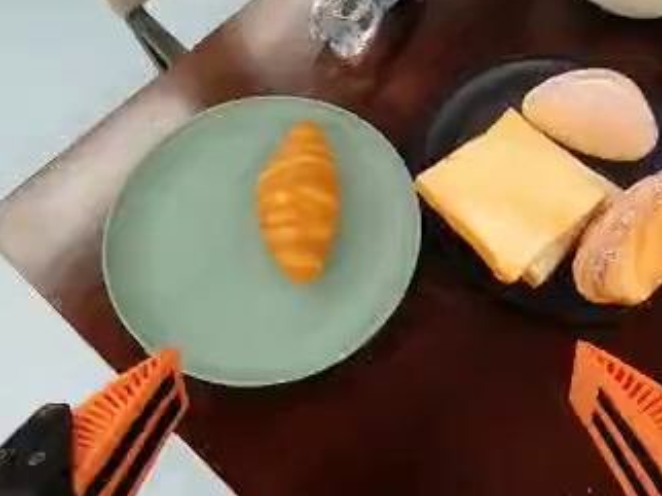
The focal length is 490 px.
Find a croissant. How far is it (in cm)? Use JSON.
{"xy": [297, 182], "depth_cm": 38.6}
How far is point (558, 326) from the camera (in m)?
0.385
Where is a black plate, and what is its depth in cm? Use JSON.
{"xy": [477, 99], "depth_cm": 45.7}
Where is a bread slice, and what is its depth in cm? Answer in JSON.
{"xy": [510, 188], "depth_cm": 39.2}
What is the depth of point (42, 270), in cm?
40.7
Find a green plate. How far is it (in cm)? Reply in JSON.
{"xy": [196, 285], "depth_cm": 39.6}
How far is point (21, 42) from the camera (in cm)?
144.4
